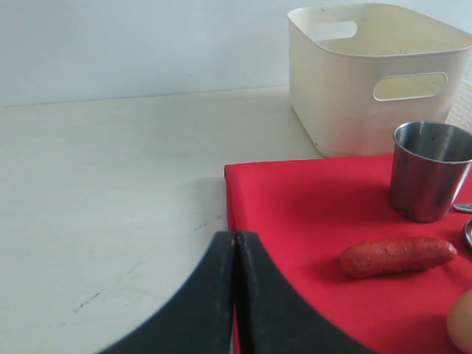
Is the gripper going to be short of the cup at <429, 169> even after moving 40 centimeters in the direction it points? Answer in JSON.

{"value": false}

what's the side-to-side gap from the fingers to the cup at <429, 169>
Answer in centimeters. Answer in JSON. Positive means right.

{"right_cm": 18.0}

